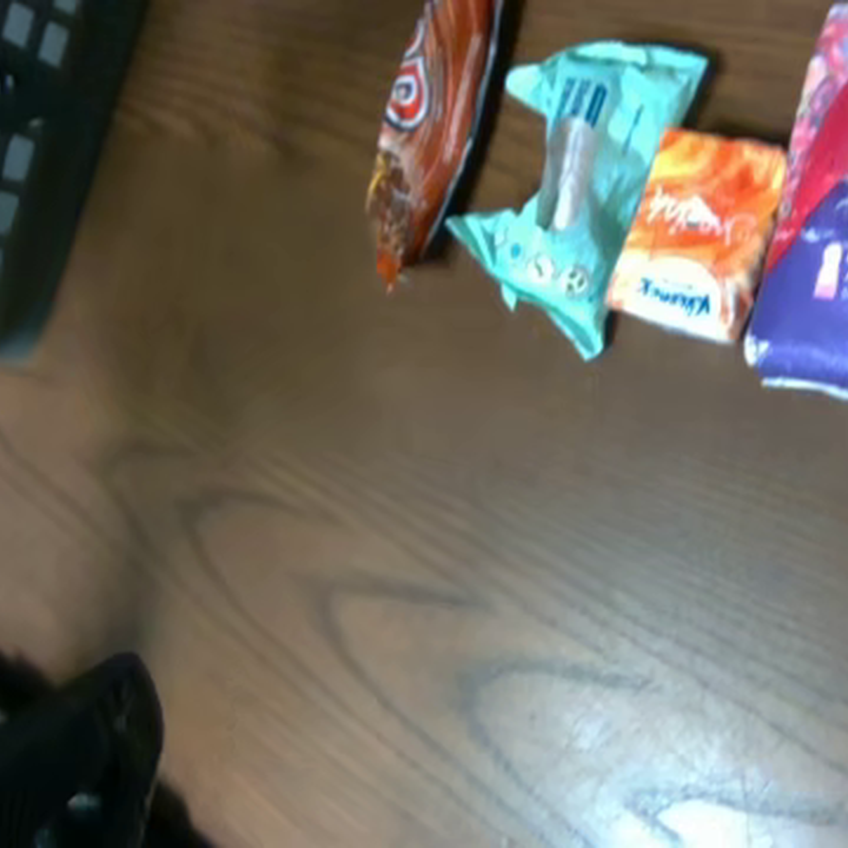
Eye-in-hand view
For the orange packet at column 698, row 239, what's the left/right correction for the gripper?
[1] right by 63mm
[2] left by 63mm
1
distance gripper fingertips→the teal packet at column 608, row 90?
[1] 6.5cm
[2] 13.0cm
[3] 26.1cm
3
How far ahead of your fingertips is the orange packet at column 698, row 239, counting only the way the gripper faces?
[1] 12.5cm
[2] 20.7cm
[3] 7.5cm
2
